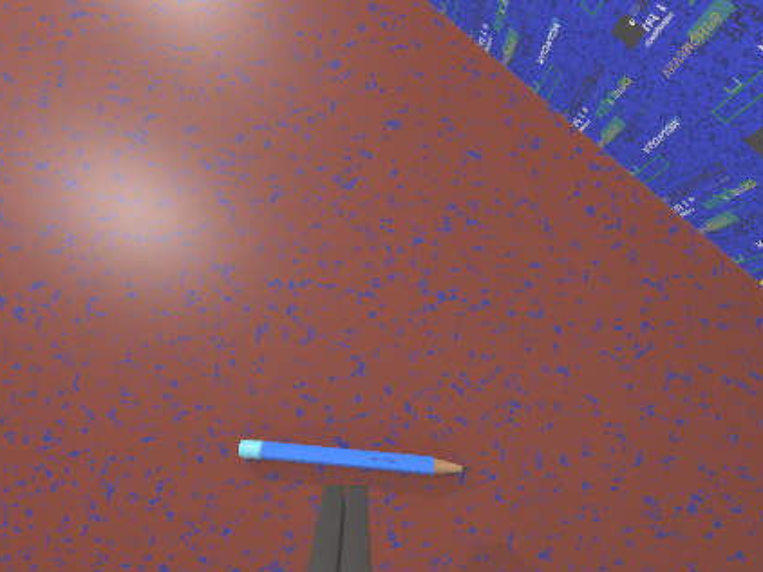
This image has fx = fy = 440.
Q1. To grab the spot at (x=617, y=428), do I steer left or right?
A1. right

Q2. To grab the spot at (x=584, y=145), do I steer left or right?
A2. right

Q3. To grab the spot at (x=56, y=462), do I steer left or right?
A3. left

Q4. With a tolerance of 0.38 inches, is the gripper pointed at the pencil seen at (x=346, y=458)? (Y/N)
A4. N

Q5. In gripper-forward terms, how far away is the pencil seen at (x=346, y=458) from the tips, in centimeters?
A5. 5.8 centimeters

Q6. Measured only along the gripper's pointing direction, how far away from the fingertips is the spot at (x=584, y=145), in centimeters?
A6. 13.5 centimeters

